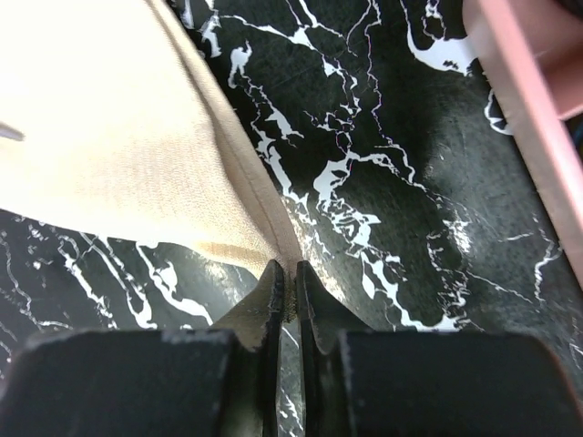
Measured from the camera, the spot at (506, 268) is 18.5 centimeters away.
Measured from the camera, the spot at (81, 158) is 21.9 centimeters away.
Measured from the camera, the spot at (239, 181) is 17.9 centimeters away.
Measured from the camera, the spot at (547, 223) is 17.2 centimeters away.
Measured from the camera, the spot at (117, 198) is 20.4 centimeters away.
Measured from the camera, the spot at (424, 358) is 3.1 centimeters away.
